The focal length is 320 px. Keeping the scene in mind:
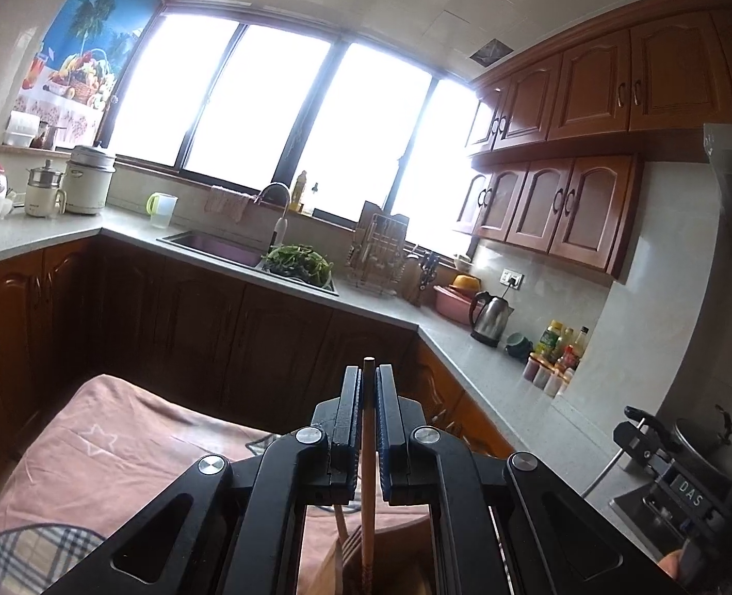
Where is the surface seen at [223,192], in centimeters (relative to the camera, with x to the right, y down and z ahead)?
(-76.3, -55.7, 151.7)

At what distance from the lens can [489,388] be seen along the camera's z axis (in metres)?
0.871

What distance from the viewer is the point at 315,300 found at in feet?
3.983

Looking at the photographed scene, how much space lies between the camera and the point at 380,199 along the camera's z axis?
1910mm

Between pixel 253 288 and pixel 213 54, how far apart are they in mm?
1637

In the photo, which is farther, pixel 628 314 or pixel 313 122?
pixel 313 122

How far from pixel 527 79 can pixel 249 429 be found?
1.758 meters

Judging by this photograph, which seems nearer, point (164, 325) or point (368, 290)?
point (164, 325)

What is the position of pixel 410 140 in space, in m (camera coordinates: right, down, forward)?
(0.285, -0.996, 1.835)

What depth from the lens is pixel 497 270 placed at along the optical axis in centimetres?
178.3

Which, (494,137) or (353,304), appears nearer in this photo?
(353,304)

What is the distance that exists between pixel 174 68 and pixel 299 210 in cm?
138.7

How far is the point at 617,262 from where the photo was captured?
2.452 ft

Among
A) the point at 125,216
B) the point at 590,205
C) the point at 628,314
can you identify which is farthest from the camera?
the point at 125,216

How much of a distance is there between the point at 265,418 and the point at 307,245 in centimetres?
91.0

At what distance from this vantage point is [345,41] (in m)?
1.548

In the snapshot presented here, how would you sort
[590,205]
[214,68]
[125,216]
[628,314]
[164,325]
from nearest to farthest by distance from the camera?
[628,314], [590,205], [164,325], [125,216], [214,68]

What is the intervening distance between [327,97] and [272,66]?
16.94 inches

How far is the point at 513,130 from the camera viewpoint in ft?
4.040

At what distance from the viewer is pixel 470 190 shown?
69.07 inches

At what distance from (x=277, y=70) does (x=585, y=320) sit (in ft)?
7.051

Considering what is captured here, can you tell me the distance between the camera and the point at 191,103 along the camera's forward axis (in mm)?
1501

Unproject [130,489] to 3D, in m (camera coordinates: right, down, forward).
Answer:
(-0.276, 0.228, 0.245)
